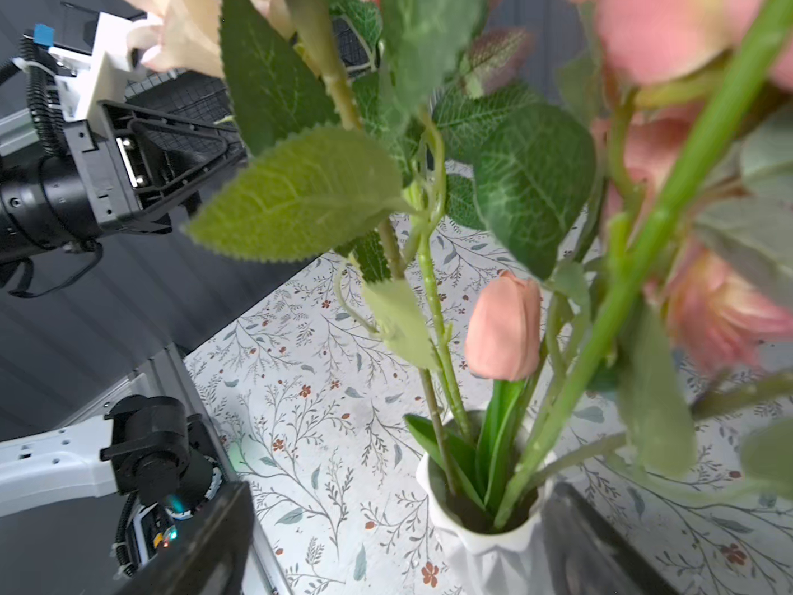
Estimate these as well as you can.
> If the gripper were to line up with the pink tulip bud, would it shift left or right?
Right.
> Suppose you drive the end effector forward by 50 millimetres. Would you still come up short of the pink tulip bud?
Yes.
